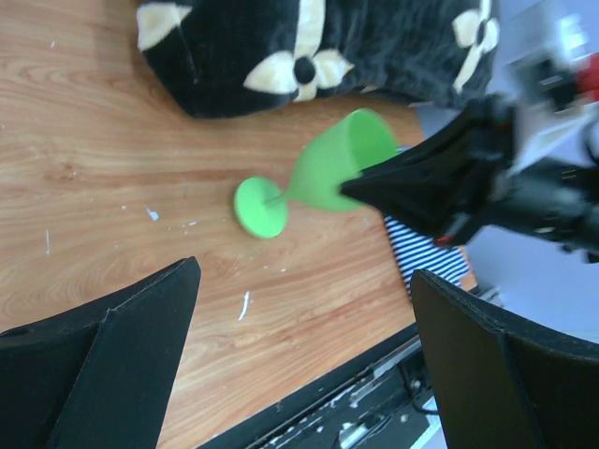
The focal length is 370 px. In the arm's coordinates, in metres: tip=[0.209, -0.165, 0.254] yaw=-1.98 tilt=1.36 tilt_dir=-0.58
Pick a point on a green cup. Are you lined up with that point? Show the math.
Green cup: at (360, 142)
Going straight down, the gripper lands at: (135, 335)
Gap right in the picture ≈ 0.126 m
Gap up in the picture ≈ 0.176 m
Picture right, in the arm's axes = (cos(yaw), sin(yaw)) = (cos(-1.98), sin(-1.98)) = (-0.398, -0.917)
Picture up, in the arm's axes = (-sin(yaw), cos(yaw)) = (0.917, -0.398)
Move = gap right × picture right + gap up × picture up = 0.126 × (-0.398, -0.917) + 0.176 × (0.917, -0.398) = (0.111, -0.186) m
Goal = tip + move = (0.209, -0.165) + (0.111, -0.186) = (0.320, -0.351) m
Length of the move = √(0.111² + (-0.186)²) = 0.217 m
Lined up (within 0.02 m)? 0.217 ≥ 0.02, so no
